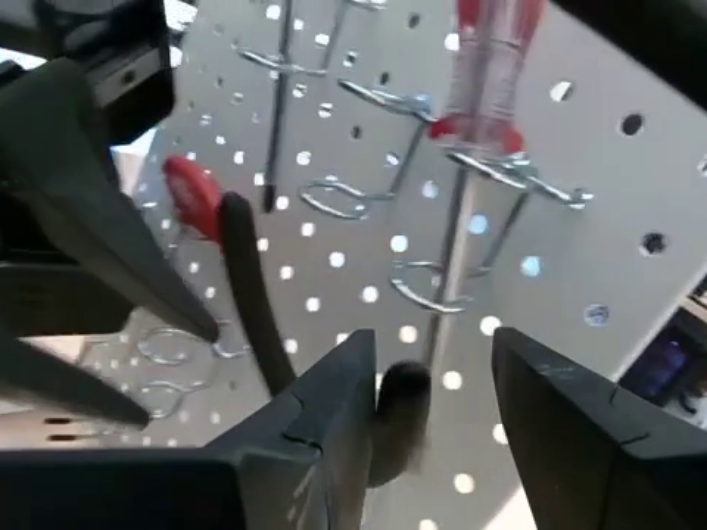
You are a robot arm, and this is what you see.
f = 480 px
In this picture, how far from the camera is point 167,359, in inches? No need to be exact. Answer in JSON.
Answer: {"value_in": 12}
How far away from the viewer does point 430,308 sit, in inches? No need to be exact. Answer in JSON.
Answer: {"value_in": 7}
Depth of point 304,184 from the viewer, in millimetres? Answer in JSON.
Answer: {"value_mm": 230}
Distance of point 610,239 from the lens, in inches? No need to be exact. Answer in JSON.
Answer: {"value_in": 5}
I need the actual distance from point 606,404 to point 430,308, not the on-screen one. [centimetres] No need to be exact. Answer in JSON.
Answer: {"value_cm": 11}
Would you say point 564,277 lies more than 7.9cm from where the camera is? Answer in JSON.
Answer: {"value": true}
